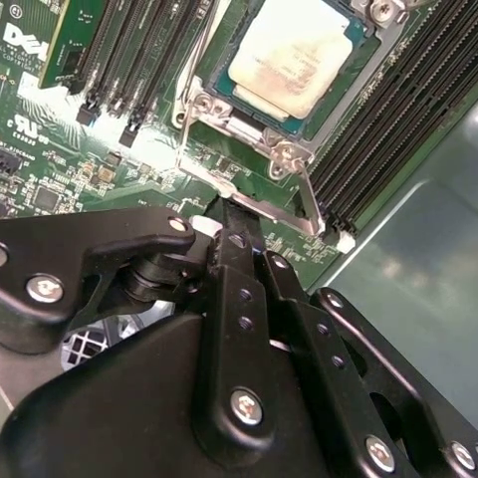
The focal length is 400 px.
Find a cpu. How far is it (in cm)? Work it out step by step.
Position in the image: (292, 65)
Edge pixels: (248, 29), (332, 80)
Size in the image = √((332 − 248)² + (80 − 29)²) = 98 px
True size ≈ 4.3 cm
Depth = focal length × true size ÷ size in the image = 400 × 4.3 ÷ 98 = 17.6 cm
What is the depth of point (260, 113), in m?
0.182
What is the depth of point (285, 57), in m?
0.168
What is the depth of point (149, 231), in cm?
10.6
